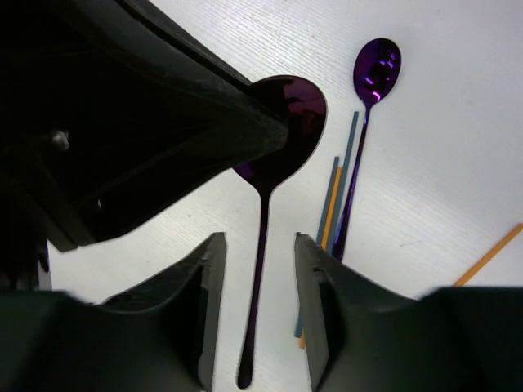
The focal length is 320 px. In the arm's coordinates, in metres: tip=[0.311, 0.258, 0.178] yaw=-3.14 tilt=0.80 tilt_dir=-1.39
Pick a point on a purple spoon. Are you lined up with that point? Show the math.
Purple spoon: pixel (290, 122)
Spot straight below the gripper: (293, 202)
Offset right in the picture ≈ 0.017 m
Offset up in the picture ≈ 0.050 m
Picture right, in the arm's axes = (cos(yaw), sin(yaw)) = (cos(-3.14), sin(-3.14)) = (-1.000, -0.002)
Picture up, in the arm's axes = (-sin(yaw), cos(yaw)) = (0.002, -1.000)
Move = offset right * picture right + offset up * picture up = 0.017 * (-1.000, -0.002) + 0.050 * (0.002, -1.000) = (-0.017, -0.050) m
New position = tip + move = (0.311, 0.258) + (-0.017, -0.050) = (0.294, 0.208) m
Length of the move = sqrt((-0.017)^2 + (-0.050)^2) = 0.053 m
Lined up (within 0.02 m)? 0.053 >= 0.02, so no
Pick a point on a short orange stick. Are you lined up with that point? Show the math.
Short orange stick: pixel (331, 208)
Spot straight below the gripper: (293, 202)
Offset right in the picture ≈ 0.036 m
Offset up in the picture ≈ -0.005 m
Picture right, in the arm's axes = (cos(yaw), sin(yaw)) = (cos(-3.14), sin(-3.14)) = (-1.000, -0.002)
Picture up, in the arm's axes = (-sin(yaw), cos(yaw)) = (0.002, -1.000)
Move = offset right * picture right + offset up * picture up = 0.036 * (-1.000, -0.002) + (-0.005) * (0.002, -1.000) = (-0.036, 0.005) m
New position = tip + move = (0.311, 0.258) + (-0.036, 0.005) = (0.275, 0.263) m
Length of the move = sqrt((-0.036)^2 + 0.005^2) = 0.036 m
Lined up (within 0.02 m)? 0.036 >= 0.02, so no
